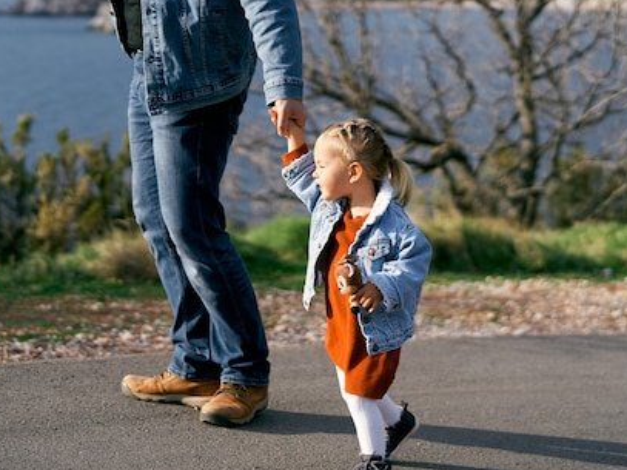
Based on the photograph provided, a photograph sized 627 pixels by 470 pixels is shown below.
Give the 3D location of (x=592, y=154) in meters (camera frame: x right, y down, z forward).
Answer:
(4.35, -1.25, 17.42)

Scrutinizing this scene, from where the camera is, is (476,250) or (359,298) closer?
(359,298)

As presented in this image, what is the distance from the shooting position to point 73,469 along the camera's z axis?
147 inches

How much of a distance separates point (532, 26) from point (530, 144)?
1.82 metres

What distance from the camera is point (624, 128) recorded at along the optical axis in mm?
17324

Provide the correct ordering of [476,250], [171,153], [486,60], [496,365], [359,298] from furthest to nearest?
[486,60] > [476,250] > [496,365] > [171,153] > [359,298]

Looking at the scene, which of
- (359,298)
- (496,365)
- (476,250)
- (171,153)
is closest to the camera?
(359,298)

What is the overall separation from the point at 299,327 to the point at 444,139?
11.4 metres

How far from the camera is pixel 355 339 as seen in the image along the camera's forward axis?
11.9 ft

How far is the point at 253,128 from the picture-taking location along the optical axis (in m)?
17.9

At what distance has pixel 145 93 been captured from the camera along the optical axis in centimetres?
415

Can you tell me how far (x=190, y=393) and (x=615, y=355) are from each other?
2.49 metres

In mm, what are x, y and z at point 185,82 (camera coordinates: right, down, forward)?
(-466, -556, 4036)

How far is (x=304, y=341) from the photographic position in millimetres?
5928

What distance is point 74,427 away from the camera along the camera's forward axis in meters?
4.15

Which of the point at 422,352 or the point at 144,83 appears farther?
the point at 422,352

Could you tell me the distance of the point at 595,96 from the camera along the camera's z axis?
16672mm

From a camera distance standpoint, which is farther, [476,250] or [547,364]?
[476,250]

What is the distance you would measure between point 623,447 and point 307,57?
1274 cm

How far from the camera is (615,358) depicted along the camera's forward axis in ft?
19.0

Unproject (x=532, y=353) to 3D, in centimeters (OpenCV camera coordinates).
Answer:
(114, 62, 579)

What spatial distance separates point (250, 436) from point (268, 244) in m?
5.17

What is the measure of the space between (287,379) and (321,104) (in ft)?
40.0
